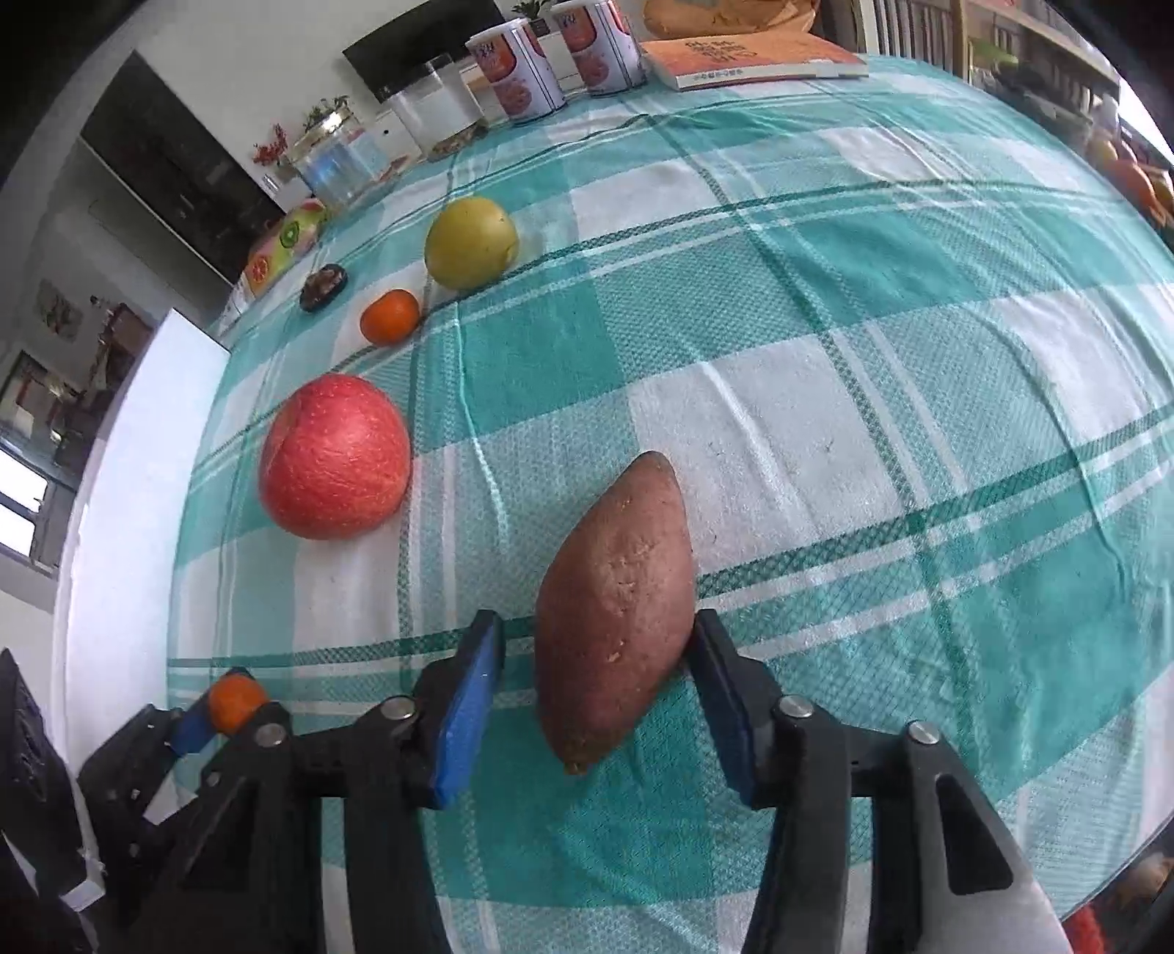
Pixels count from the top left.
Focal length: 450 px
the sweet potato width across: 3.8cm.
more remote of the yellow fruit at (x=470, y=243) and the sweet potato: The yellow fruit.
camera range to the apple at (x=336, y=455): 14.0cm.
